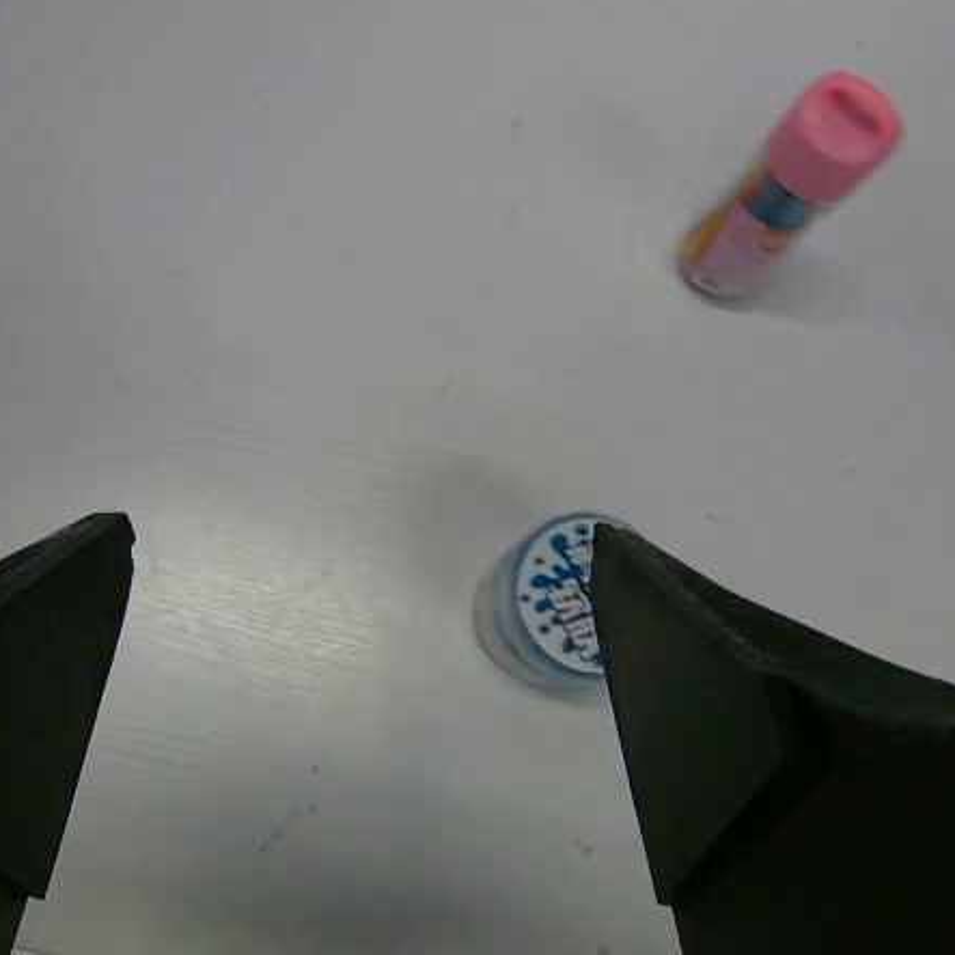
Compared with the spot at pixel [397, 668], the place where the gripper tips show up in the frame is higher.
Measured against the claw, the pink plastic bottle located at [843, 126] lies right.
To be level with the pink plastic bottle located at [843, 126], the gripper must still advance 22.2 cm.
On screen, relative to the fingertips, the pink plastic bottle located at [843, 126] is higher.
